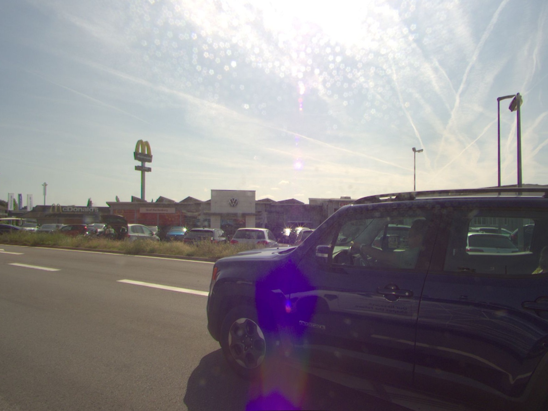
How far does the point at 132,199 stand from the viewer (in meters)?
40.8

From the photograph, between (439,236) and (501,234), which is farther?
(439,236)

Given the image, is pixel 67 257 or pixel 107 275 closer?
pixel 107 275

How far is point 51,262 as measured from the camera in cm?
1154

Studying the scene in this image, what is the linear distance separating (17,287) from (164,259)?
16.5 ft

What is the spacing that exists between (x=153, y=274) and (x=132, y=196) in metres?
30.9

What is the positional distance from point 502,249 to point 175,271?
851cm

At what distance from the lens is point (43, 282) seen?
794cm

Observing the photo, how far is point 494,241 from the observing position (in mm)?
2119

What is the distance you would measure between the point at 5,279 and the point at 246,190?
26.3 meters

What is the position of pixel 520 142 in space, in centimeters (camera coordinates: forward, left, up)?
(726, -549, 135)

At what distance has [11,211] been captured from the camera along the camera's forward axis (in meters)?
65.2

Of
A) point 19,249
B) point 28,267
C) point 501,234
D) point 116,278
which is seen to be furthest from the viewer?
point 19,249

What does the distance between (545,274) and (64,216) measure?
59.0 metres

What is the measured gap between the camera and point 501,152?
16.8 m

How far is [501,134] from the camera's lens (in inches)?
661

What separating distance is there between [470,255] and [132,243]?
49.2 feet

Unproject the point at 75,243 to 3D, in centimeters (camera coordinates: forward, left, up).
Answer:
(1707, 980, -179)

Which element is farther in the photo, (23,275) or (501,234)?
(23,275)

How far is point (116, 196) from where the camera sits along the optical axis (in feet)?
127

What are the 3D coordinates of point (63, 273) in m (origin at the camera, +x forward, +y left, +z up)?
(9.29, 5.64, -1.76)

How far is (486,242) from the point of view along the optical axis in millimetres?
2175

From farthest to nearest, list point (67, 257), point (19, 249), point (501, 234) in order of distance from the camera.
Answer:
1. point (19, 249)
2. point (67, 257)
3. point (501, 234)
